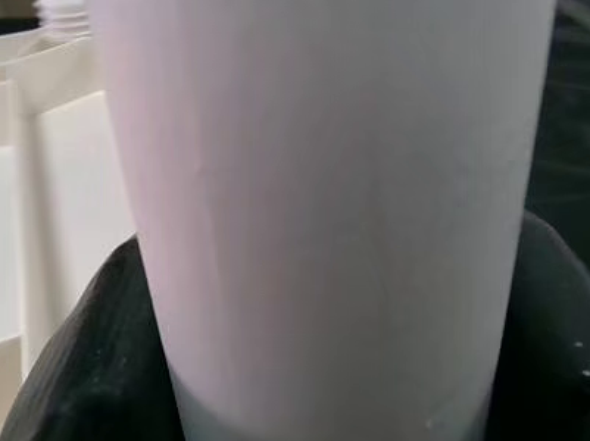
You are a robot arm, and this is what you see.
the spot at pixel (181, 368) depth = 2 in
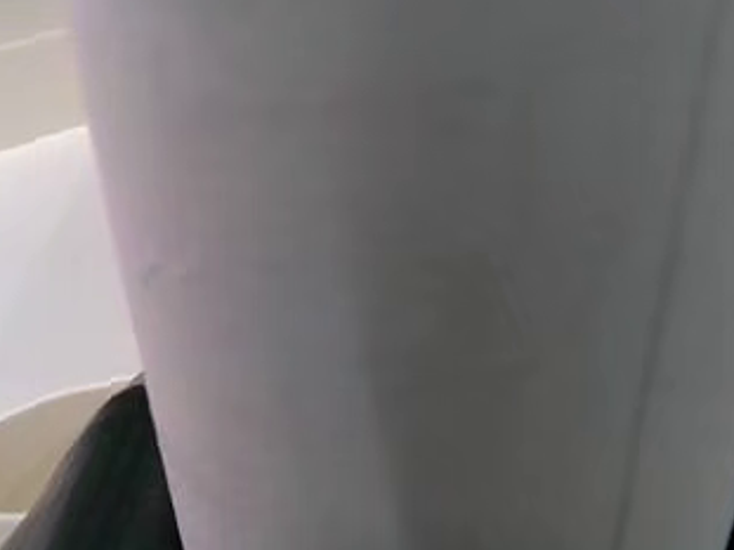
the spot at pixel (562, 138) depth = 2 in
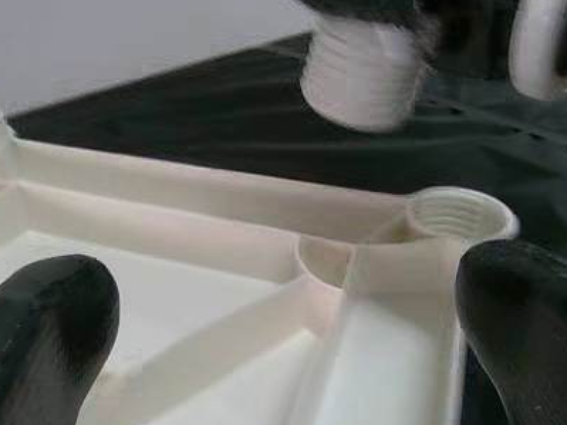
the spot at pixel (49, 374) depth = 3 in
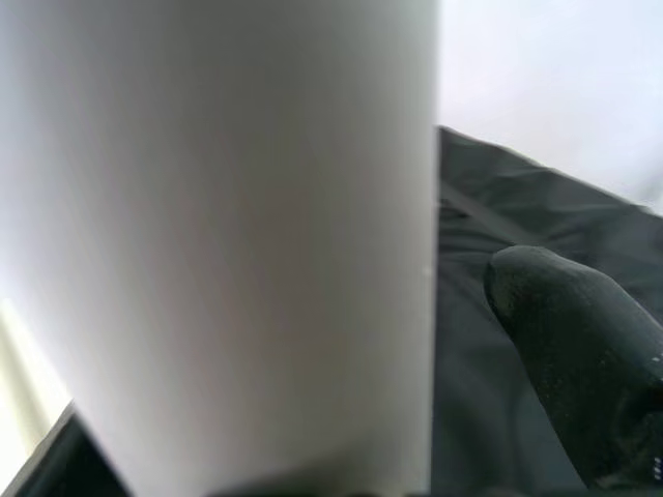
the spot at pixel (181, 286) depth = 2 in
